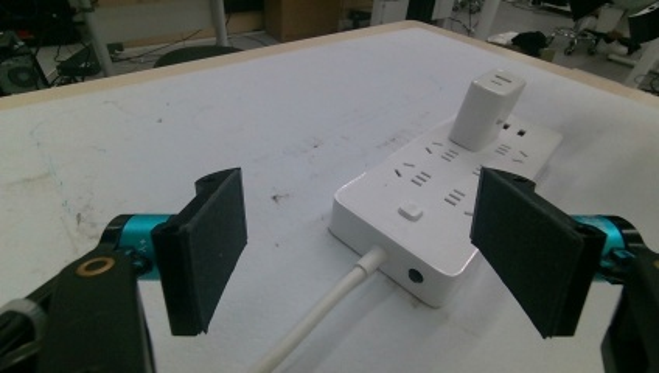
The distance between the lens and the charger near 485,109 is 243 mm.
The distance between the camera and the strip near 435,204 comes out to 210 mm.
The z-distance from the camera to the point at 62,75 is 1688 mm.
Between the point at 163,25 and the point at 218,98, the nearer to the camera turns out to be the point at 218,98.
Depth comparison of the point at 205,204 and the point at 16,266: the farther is the point at 16,266.
